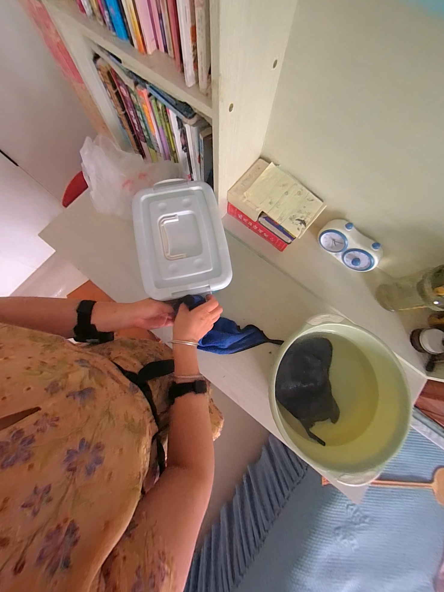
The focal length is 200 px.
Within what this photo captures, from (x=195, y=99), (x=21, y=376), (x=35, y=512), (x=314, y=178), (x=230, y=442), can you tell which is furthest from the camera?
(x=230, y=442)

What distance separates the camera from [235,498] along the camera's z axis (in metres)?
1.019

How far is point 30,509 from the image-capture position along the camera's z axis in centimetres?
14.4

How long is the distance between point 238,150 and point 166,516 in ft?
2.103

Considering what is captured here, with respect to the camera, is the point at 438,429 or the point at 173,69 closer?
the point at 173,69

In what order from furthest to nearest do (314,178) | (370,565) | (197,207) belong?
(370,565) > (314,178) > (197,207)

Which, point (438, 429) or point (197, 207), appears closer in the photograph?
point (197, 207)

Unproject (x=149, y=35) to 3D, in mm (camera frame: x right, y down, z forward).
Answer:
(-122, -439, 334)

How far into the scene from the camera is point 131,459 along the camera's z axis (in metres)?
0.197

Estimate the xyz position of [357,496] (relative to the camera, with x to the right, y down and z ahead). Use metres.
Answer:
(0.336, 0.499, 0.491)

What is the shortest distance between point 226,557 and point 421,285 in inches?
50.18

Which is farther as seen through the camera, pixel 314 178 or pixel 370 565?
pixel 370 565

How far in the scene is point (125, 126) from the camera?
593 mm

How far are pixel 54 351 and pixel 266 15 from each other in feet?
1.702

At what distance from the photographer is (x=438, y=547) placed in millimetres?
647

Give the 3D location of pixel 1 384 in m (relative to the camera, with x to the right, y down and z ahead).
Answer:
(-0.210, 0.085, 0.189)

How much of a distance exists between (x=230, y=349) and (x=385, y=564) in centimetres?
90.7

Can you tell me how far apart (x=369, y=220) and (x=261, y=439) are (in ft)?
3.905

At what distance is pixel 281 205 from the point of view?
529 millimetres

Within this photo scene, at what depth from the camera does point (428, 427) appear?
0.720m

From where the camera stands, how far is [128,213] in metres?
0.573

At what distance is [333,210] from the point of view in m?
0.550

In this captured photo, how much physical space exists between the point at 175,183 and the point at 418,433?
3.871 ft
